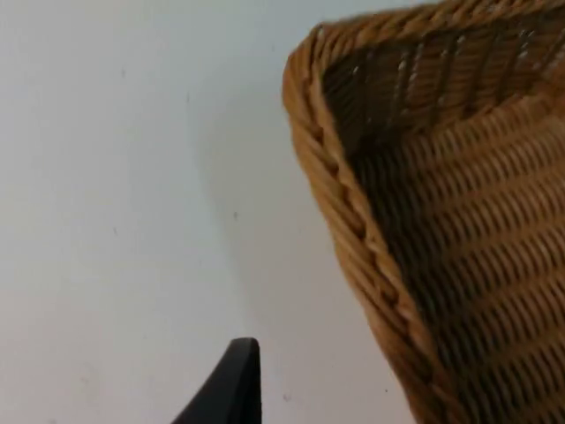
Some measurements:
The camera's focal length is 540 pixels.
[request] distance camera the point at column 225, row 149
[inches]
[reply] Approx. 9.9in.
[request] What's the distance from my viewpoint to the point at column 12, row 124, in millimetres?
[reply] Approx. 239mm.
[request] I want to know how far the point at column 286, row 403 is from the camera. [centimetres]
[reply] Approx. 21.4cm.
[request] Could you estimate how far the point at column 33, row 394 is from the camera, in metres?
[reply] Approx. 0.199m.
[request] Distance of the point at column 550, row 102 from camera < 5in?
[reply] No.
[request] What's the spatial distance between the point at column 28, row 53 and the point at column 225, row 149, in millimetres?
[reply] Approx. 102mm.
